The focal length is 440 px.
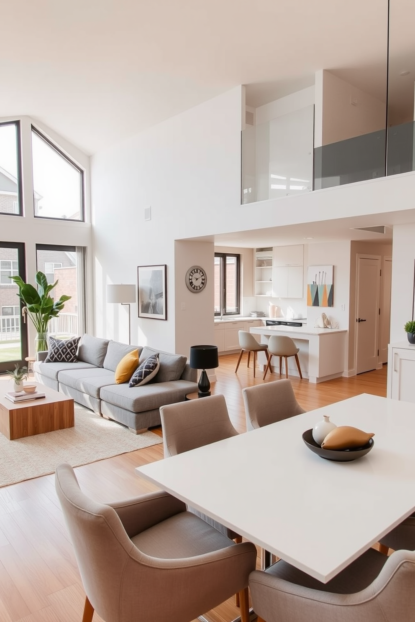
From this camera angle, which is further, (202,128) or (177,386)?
(202,128)

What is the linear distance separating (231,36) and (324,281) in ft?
14.1

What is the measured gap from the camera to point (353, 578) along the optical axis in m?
1.65

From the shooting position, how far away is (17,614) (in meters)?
2.16

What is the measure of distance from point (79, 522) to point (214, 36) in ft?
17.0

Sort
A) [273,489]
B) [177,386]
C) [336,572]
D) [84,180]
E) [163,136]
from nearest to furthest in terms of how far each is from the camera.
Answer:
1. [336,572]
2. [273,489]
3. [177,386]
4. [163,136]
5. [84,180]

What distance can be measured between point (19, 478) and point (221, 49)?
16.5ft

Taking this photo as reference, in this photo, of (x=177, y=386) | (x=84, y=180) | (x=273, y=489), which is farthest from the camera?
(x=84, y=180)

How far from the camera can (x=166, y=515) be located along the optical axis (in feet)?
6.90

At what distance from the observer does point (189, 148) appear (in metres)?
6.77

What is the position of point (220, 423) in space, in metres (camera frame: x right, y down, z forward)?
(0.08, 0.68, 2.64)

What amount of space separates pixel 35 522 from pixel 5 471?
969mm

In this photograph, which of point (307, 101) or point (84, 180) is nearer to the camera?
point (307, 101)

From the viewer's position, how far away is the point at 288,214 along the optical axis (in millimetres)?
5398

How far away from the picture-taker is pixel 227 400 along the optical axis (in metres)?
6.12

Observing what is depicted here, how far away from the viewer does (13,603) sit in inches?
88.0

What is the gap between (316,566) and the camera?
4.21ft

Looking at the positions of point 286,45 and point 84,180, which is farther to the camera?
point 84,180

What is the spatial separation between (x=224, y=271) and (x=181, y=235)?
140 inches

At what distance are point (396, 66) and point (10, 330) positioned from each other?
7340 mm

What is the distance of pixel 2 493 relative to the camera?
3.43 m

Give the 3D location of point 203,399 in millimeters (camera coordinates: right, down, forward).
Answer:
(-21, 534, 2652)

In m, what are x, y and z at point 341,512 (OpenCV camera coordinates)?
(0.48, 0.72, 1.57)
